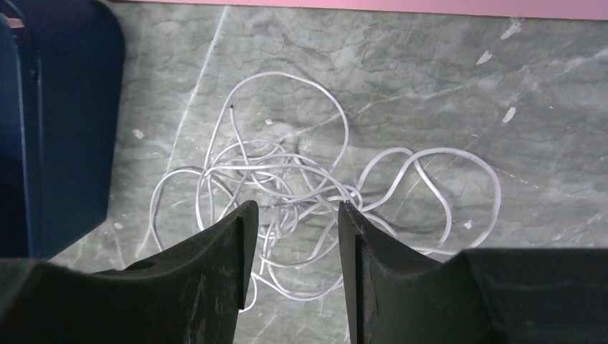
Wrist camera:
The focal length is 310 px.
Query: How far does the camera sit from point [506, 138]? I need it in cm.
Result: It's roughly 16.0 cm from the lens.
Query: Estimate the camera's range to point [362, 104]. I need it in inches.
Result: Point [362, 104] sits about 6.7 in away.
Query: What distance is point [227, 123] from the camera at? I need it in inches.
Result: 7.7 in.
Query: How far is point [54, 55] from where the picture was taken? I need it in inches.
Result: Roughly 5.9 in from the viewpoint.
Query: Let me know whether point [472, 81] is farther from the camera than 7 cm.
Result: Yes.
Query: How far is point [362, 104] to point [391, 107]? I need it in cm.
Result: I'd say 1.6 cm.
